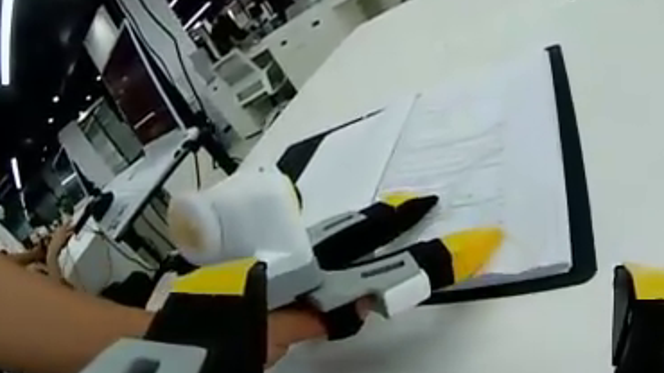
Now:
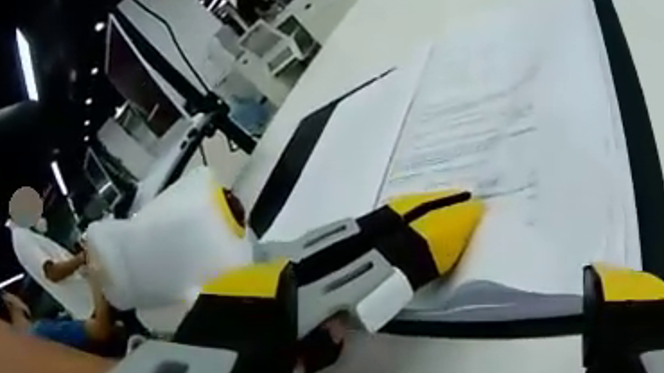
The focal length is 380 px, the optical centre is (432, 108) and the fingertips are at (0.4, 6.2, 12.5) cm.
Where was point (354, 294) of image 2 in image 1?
[386, 282]
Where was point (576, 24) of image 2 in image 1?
[537, 88]
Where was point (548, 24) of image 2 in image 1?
[514, 86]
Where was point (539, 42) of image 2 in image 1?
[506, 100]
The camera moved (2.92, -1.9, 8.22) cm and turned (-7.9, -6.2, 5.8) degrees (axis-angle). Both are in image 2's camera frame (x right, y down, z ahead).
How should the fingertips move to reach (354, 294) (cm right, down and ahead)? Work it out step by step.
In image 1: (386, 282)
Lens distortion: too large to triangulate
Depth by eye ~ 15.2 cm
Right of the camera ~ -3.5 cm
Down from the camera ~ 8.3 cm
Offset = (right, down, depth) - fingertips = (-3.5, 8.3, 15.2) - (0.4, 6.2, 12.5) = (-3.9, 2.1, 2.7) cm
Would the fingertips close on that exact spot? no
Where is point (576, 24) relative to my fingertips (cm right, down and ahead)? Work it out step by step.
In image 1: (537, 88)
Lens distortion: small
Corrected for the turn = (537, 88) rotated by (7.9, 6.2, -5.8) degrees = (580, 20)
Shift in x = 580 - 576 = 4 px, too small to triangulate
Depth by eye ~ 28.3 cm
Right of the camera ~ 11.5 cm
Down from the camera ~ -6.8 cm
Offset = (right, down, depth) - fingertips = (11.5, -6.8, 28.3) - (0.4, 6.2, 12.5) = (11.1, -13.0, 15.8) cm
Would the fingertips close on that exact spot? no
